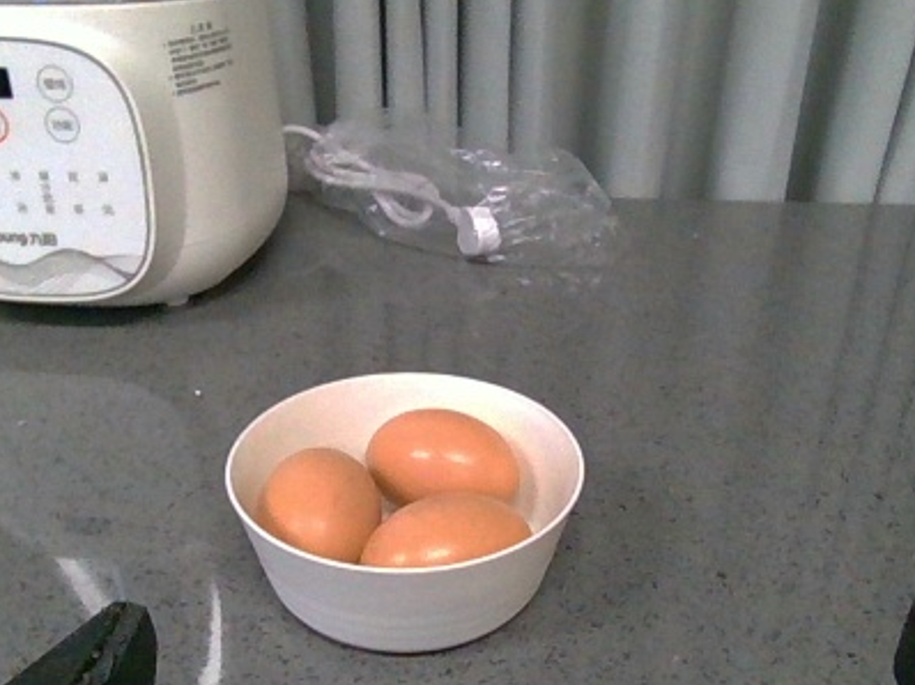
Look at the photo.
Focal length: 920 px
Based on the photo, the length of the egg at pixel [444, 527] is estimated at 1.9 inches.
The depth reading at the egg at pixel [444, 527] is 10.9 inches.
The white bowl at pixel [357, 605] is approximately 4.2 inches in width.
